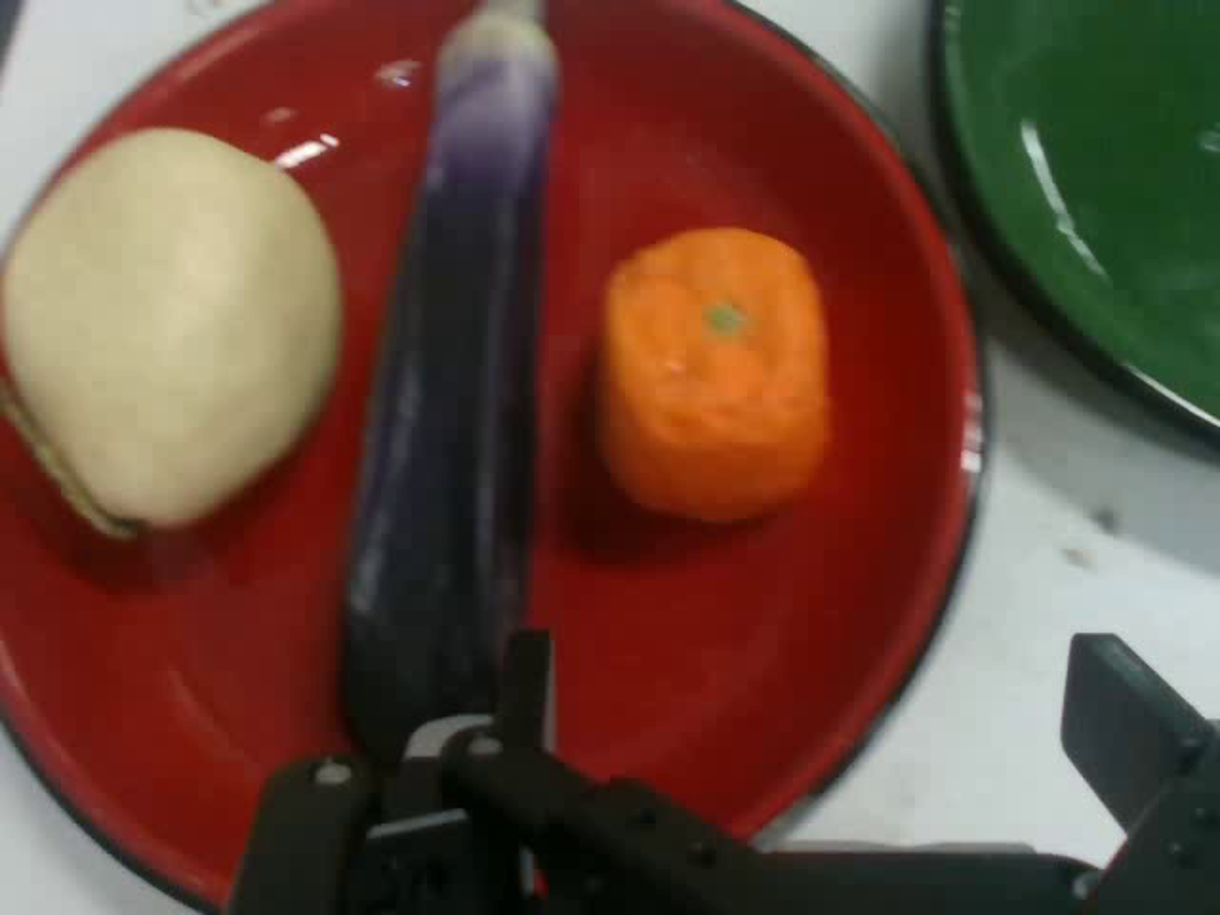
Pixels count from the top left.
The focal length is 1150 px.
To get the aubergine over to the orange block @ x=715, y=374, would it have to go right or left in the image?
Options: left | right
right
Compared with 2 centimeters, is the orange block @ x=715, y=374 narrower?
Options: Yes | No
No
